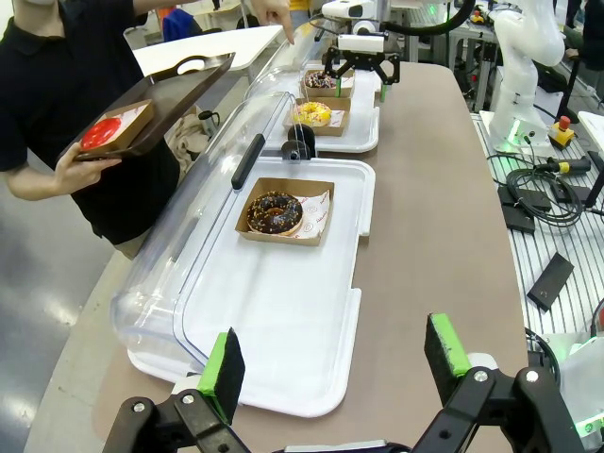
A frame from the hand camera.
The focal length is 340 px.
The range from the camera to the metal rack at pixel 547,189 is 76 cm.
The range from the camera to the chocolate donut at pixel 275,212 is 56 cm.
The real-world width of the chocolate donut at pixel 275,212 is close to 9 cm.
